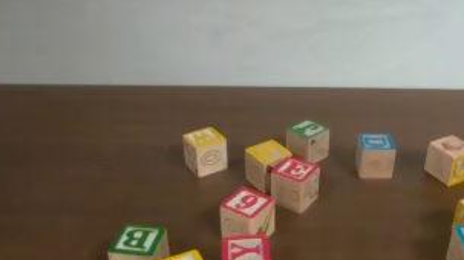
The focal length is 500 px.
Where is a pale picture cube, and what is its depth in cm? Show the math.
Pixel: (138, 248)
Edge pixels: (107, 253), (159, 258)
Size in the image = √((159 − 107)² + (258 − 253)²) = 52 px
Real size ≈ 3.3 cm
Depth = focal length × real size / size in the image = 500 × 3.3 / 52 = 31.7 cm
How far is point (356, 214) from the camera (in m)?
0.401
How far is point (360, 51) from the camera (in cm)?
59.8
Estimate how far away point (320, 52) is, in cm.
60.0
